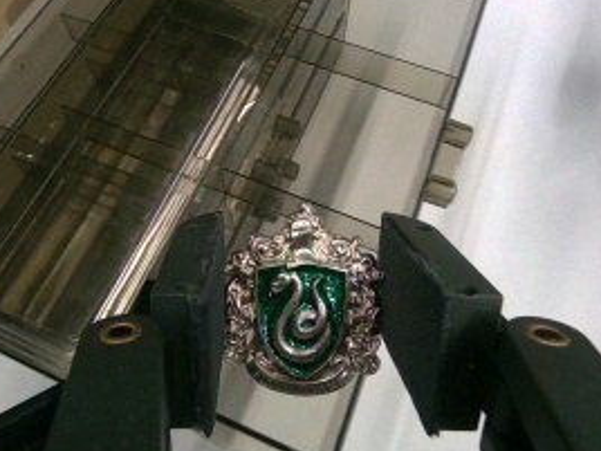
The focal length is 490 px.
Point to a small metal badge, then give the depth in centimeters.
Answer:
(301,310), 8.6 centimeters

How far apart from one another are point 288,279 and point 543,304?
20.5cm

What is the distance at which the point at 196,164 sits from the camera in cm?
15.5

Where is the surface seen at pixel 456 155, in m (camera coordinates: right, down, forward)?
(0.055, -0.025, 0.178)

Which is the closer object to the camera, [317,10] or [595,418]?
[595,418]

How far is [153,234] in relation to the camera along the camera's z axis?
0.141 metres

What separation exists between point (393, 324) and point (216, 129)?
0.324 feet

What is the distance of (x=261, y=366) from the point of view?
0.289 ft

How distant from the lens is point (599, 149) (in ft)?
0.948

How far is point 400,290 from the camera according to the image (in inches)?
3.55

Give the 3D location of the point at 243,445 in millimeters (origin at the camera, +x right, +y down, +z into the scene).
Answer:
(-15, 57, 125)

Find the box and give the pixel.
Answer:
(155,122)

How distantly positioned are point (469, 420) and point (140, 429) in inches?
2.08

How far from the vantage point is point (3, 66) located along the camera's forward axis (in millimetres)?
213

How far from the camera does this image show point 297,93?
0.238 metres

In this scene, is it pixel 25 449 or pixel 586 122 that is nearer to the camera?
pixel 25 449

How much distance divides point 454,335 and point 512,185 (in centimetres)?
22.6

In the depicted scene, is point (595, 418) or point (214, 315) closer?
point (595, 418)

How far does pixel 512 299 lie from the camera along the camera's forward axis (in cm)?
25.0
